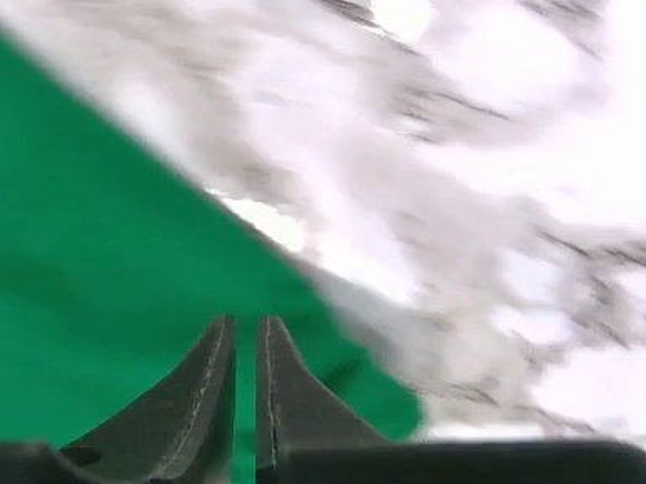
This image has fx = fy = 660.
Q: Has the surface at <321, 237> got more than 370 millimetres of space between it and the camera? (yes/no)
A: No
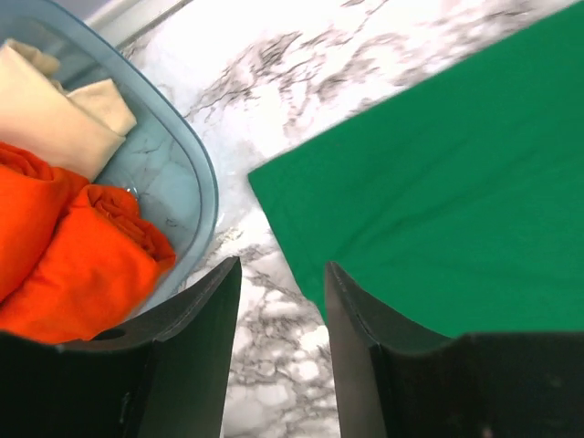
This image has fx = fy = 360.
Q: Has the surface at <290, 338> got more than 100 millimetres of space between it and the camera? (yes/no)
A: Yes
